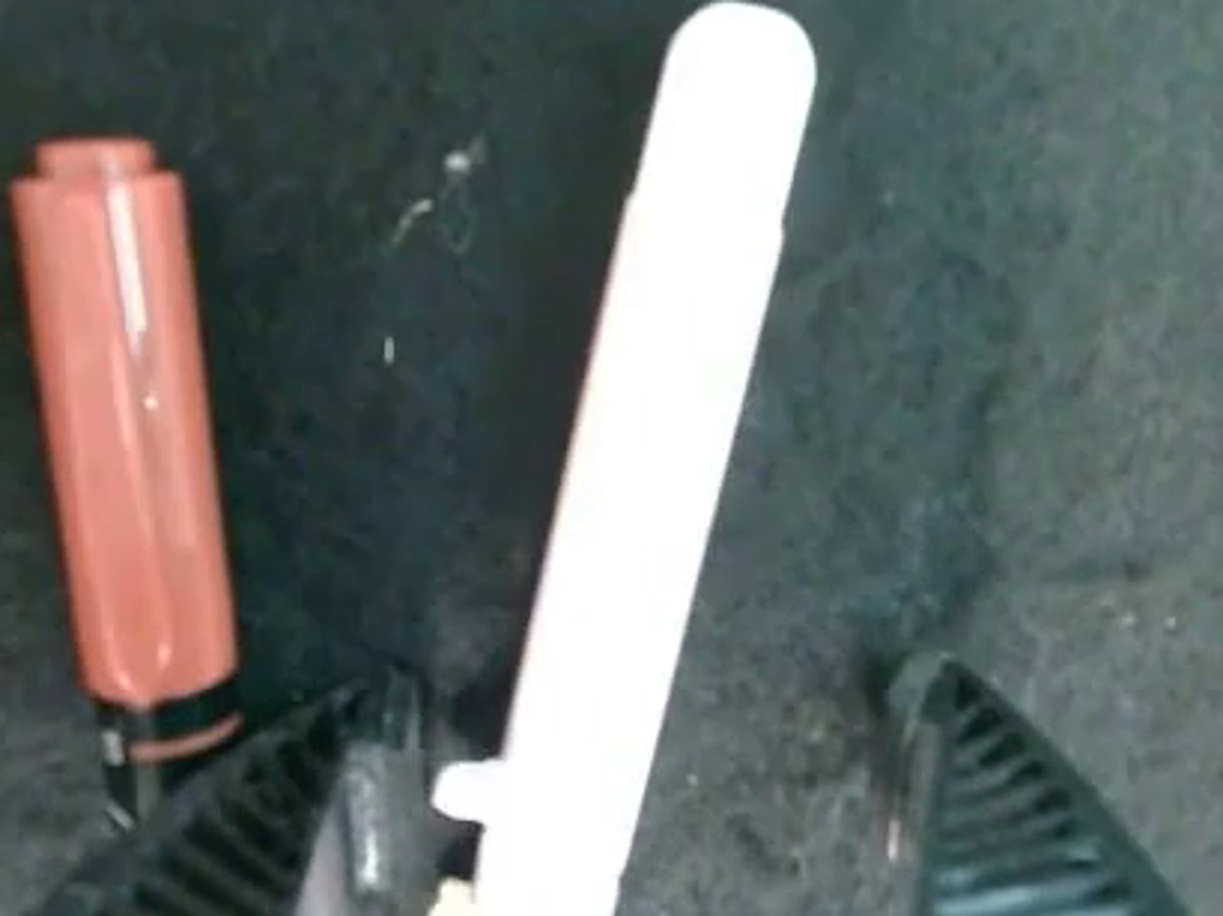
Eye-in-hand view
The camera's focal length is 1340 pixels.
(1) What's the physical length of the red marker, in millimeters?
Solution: 51
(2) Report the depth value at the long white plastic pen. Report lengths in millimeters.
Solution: 109
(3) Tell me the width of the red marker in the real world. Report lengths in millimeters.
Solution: 13
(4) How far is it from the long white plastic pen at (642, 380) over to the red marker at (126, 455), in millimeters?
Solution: 41
